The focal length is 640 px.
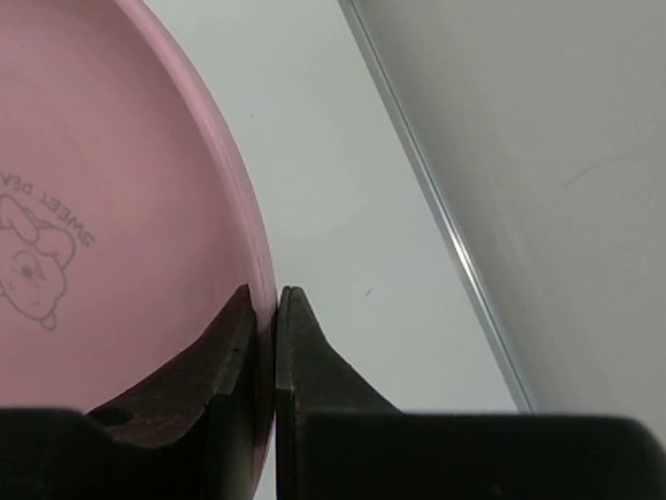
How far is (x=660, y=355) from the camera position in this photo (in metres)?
0.559

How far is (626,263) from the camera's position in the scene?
0.560 metres

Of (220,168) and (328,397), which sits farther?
(220,168)

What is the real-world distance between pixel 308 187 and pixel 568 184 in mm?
239

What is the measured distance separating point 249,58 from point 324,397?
0.483 metres

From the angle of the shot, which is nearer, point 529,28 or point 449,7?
point 529,28

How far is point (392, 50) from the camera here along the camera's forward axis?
0.666 metres

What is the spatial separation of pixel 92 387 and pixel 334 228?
35.0cm

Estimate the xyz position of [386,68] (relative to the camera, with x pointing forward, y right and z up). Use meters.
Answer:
(0.654, 0.055, 0.189)

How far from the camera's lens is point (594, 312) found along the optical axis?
0.592 metres

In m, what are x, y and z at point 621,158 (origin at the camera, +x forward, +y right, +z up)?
(0.541, 0.241, 0.077)

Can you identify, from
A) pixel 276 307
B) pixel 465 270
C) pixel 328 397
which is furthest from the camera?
pixel 465 270

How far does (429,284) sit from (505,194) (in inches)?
5.16

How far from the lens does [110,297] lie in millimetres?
177

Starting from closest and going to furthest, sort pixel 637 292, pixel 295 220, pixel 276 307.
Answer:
pixel 276 307, pixel 295 220, pixel 637 292

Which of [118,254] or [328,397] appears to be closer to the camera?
[328,397]

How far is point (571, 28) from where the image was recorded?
542 mm

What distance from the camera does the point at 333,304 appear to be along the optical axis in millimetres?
499

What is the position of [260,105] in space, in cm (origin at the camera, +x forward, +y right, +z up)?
(51.7, -6.1, 12.0)

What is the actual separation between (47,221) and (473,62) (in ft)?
1.705

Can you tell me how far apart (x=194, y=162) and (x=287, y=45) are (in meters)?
0.435

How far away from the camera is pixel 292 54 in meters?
0.557

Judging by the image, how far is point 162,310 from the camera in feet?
0.561
